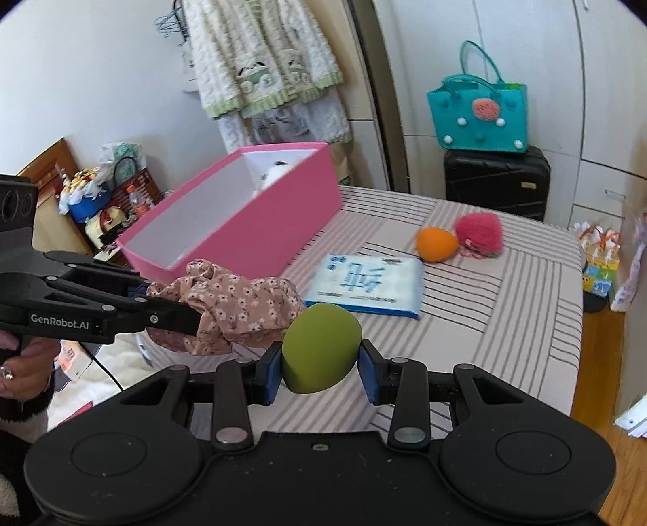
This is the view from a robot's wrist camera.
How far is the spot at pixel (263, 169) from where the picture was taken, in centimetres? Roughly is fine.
52 centimetres
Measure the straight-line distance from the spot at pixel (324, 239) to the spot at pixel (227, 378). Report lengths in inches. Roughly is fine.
14 inches
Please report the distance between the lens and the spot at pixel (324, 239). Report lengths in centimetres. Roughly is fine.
43 centimetres
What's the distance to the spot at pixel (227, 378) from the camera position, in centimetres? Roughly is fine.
9 centimetres
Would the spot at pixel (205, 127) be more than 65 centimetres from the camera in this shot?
yes
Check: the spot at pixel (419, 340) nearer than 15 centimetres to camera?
no
